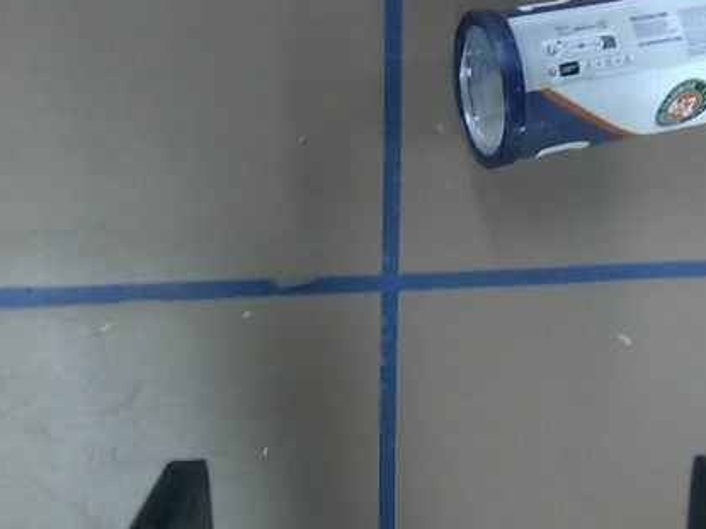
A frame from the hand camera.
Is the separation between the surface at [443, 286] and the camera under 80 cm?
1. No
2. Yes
2. Yes
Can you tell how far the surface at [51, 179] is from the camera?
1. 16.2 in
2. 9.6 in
1. 16.2 in
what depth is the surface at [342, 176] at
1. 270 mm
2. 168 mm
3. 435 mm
3. 435 mm
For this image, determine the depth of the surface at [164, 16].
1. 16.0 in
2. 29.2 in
1. 16.0 in
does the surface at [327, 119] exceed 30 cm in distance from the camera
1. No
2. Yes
2. Yes
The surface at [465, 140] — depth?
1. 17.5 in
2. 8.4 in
1. 17.5 in
